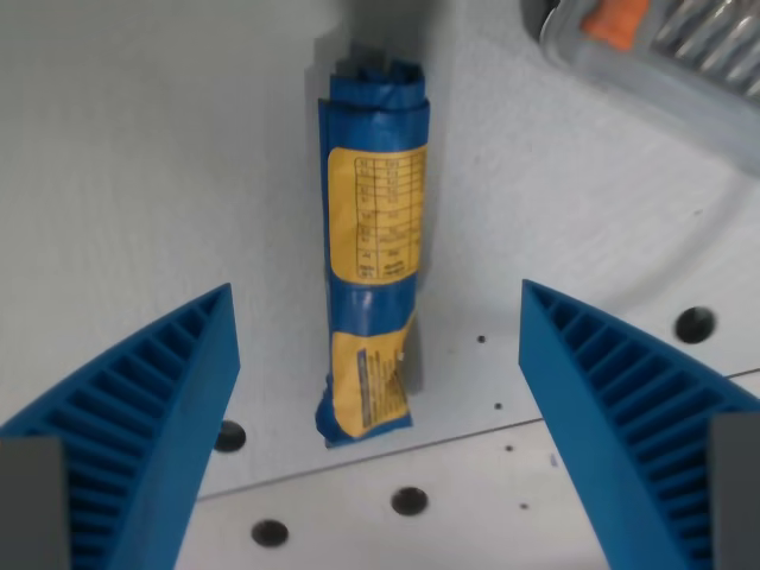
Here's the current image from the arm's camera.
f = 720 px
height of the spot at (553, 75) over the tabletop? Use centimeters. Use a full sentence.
Measured up from the tabletop, the spot at (553, 75) is at 0.0cm.

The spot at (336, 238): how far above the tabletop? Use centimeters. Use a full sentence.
Measured up from the tabletop, the spot at (336, 238) is at 2.9cm.

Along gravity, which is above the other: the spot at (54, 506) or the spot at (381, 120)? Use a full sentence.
The one that's higher is the spot at (54, 506).

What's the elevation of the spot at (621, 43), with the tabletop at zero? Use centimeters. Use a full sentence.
The spot at (621, 43) is 1.8cm above the tabletop.

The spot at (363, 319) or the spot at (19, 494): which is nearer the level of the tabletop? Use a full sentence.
Of the spot at (363, 319) and the spot at (19, 494), the spot at (363, 319) is lower.

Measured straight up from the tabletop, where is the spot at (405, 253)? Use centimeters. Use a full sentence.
Measured up from the tabletop, the spot at (405, 253) is at 3.0cm.

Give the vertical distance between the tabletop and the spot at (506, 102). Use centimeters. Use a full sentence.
Measured up from the tabletop, the spot at (506, 102) is at 0.0cm.

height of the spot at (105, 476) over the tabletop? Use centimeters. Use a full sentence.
The spot at (105, 476) is 18.8cm above the tabletop.

